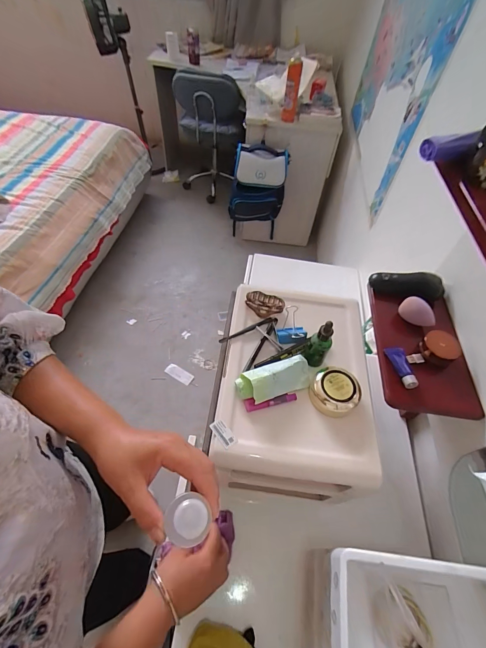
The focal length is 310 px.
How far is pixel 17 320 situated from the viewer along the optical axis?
34.8 cm

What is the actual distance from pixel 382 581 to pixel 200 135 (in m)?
2.477

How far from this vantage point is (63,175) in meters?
1.597

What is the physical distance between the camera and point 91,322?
1679mm

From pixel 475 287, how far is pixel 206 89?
1790mm

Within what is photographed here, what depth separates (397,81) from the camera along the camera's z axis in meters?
1.056

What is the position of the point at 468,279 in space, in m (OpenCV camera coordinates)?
(0.374, -0.073, 0.515)

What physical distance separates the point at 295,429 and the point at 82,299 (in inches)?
69.85

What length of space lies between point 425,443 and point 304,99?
168.2 centimetres

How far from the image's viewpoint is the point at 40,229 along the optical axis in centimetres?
138.9

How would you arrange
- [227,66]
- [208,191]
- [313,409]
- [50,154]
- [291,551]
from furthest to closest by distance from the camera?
[208,191]
[227,66]
[50,154]
[291,551]
[313,409]

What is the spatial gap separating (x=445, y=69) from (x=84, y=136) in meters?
1.768

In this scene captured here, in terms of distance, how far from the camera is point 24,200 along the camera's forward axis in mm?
1434

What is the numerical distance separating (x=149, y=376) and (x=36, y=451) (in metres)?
1.259

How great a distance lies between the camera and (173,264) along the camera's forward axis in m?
2.028

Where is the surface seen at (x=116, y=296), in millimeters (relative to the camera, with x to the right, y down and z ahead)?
(-755, -163, 1853)

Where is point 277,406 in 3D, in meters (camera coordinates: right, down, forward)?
(0.051, 0.123, 0.461)

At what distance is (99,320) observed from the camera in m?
1.689

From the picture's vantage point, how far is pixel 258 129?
1627mm

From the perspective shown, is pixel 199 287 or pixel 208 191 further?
pixel 208 191

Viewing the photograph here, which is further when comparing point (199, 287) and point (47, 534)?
point (199, 287)

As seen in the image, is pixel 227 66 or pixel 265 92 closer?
pixel 265 92

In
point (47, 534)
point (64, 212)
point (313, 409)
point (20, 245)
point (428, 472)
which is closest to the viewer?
point (47, 534)
